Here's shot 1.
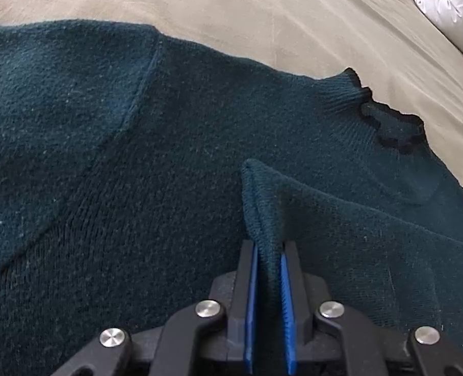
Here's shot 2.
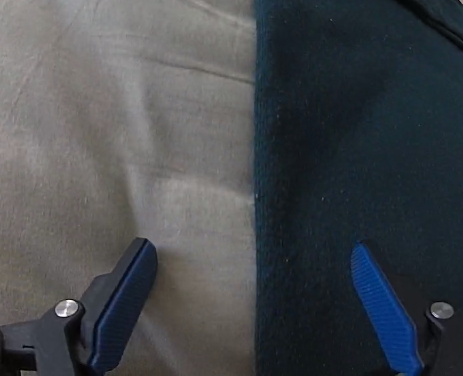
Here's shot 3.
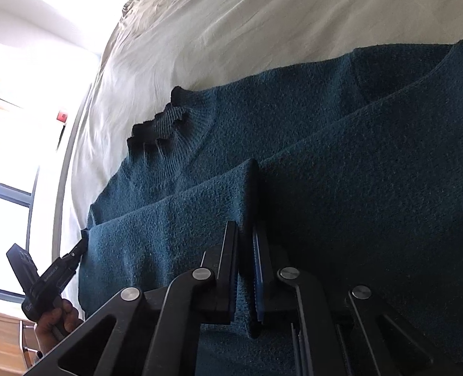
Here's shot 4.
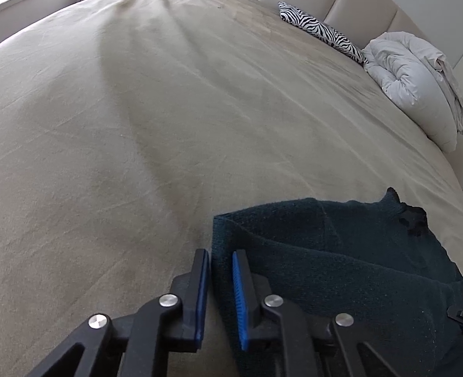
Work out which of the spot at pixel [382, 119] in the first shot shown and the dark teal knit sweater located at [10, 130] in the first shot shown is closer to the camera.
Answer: dark teal knit sweater located at [10, 130] in the first shot shown
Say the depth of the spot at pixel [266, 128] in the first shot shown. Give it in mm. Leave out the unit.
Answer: 162
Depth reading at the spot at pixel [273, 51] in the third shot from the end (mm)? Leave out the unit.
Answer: 169
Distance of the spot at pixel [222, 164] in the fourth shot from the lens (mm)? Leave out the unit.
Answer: 164
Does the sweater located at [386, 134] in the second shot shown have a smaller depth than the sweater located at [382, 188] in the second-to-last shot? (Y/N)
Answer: N
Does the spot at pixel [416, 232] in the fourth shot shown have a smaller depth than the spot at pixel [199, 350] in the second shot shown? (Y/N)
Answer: N
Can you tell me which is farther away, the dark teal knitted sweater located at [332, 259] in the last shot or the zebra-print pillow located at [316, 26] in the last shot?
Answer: zebra-print pillow
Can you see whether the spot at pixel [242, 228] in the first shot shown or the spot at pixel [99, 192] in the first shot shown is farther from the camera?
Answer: spot at pixel [242, 228] in the first shot shown
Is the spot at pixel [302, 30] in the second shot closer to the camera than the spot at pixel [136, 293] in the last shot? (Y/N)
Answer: N
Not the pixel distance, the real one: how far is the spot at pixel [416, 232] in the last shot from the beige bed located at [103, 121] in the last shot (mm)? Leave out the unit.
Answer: 363
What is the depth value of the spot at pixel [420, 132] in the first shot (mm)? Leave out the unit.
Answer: 242
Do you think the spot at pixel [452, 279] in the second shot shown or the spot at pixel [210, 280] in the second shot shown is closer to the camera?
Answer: spot at pixel [210, 280] in the second shot shown
